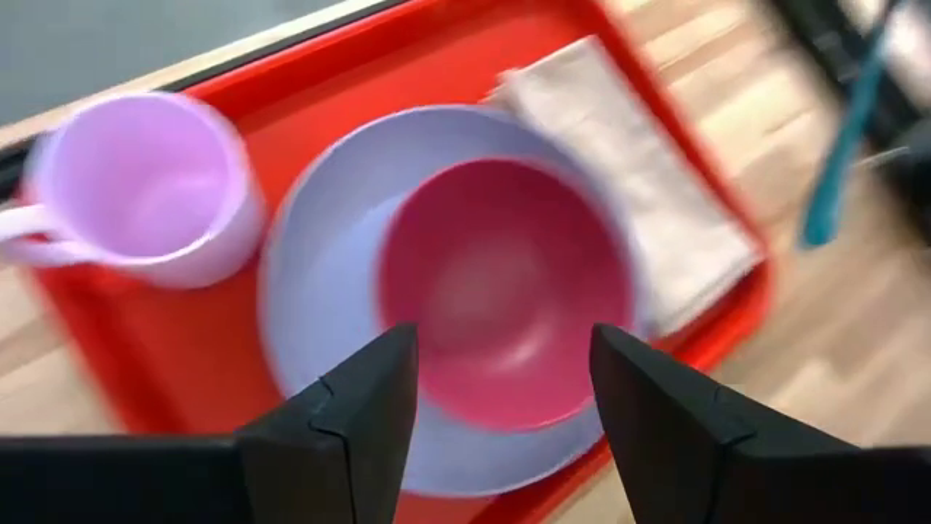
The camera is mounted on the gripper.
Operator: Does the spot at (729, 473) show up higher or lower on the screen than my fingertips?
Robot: In the picture, the spot at (729, 473) appears lower than the fingertips.
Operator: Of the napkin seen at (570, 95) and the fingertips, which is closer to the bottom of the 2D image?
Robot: The fingertips are closer to the bottom edge than the napkin seen at (570, 95).
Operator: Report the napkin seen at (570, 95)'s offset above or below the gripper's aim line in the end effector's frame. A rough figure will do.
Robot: The up/down offset of the napkin seen at (570, 95) from the tool axis, in the gripper's own frame, is 6 cm up.
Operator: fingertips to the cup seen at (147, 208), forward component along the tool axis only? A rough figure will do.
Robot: The approach-axis offset between the TCP and the cup seen at (147, 208) is 18 cm.
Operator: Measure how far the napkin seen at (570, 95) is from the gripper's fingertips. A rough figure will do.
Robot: Distance from the claw tips to the napkin seen at (570, 95) is estimated at 32 cm.
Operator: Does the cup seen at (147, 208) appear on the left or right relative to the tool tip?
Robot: To center on the cup seen at (147, 208), the arm must translate left.
